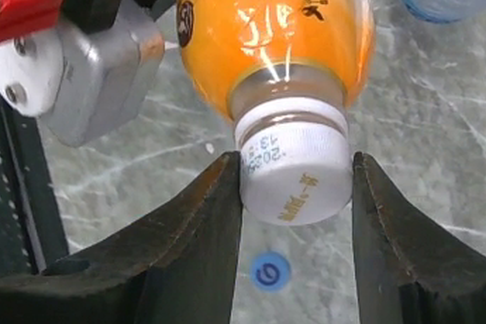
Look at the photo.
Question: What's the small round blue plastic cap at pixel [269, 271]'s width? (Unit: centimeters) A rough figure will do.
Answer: 3 cm

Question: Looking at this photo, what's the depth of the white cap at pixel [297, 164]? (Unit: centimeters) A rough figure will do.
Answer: 14 cm

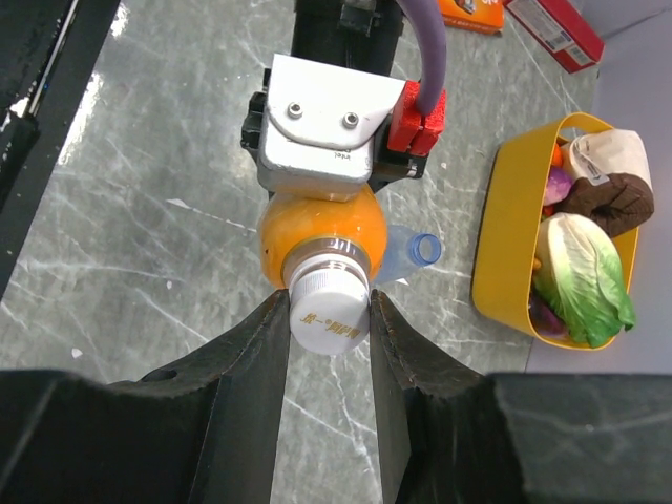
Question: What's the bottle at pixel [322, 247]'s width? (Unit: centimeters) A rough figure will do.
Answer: 5 cm

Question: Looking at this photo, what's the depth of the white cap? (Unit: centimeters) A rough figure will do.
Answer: 14 cm

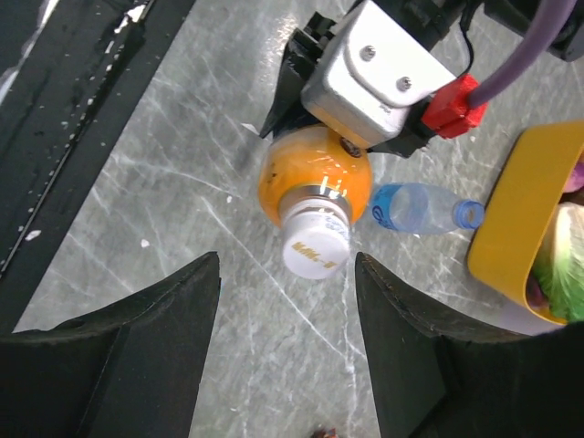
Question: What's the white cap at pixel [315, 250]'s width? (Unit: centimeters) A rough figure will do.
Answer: 3 cm

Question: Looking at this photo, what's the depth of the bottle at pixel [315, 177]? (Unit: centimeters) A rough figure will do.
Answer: 17 cm

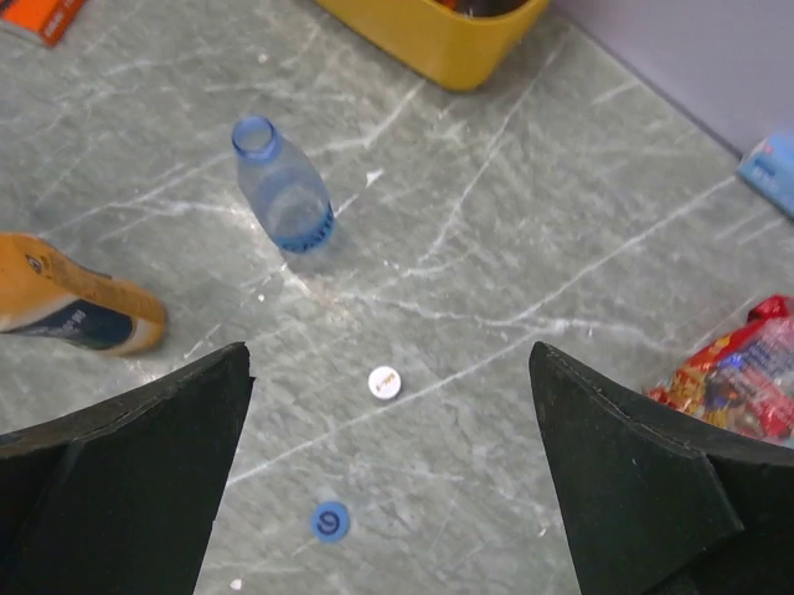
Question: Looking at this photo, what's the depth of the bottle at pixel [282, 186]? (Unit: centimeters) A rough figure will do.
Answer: 35 cm

